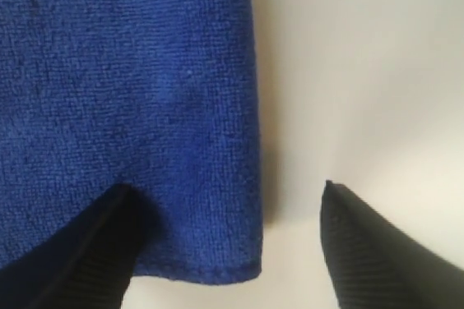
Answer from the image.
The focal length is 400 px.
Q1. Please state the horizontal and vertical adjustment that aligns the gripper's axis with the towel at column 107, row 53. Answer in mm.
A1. Left by 35 mm; up by 44 mm

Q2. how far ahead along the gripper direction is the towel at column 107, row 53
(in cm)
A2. 1.5 cm

